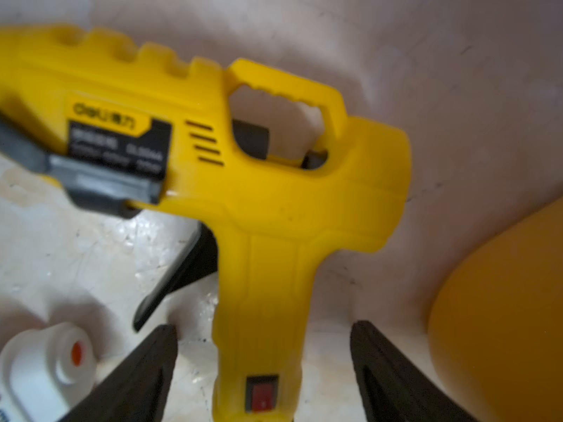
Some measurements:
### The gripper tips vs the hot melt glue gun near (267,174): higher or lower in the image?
lower

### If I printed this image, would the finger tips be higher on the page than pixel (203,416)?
yes

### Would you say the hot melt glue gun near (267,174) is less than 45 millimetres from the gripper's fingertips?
no

